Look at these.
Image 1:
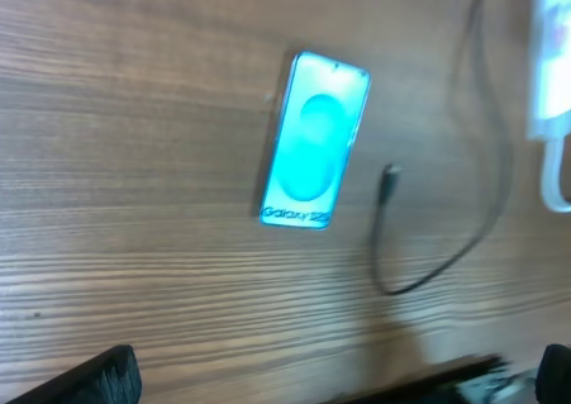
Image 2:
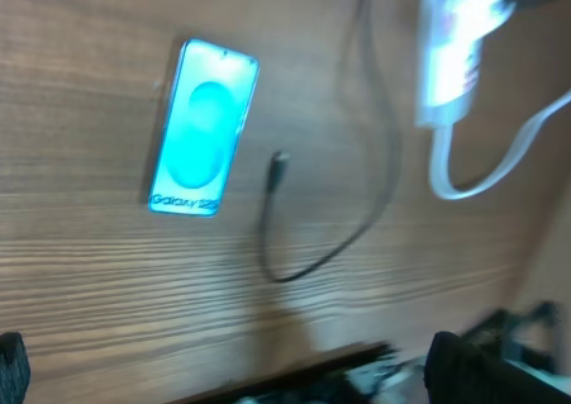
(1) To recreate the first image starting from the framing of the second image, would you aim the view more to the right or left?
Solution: Left.
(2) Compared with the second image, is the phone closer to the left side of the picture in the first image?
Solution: No.
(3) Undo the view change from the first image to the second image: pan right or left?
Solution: Left.
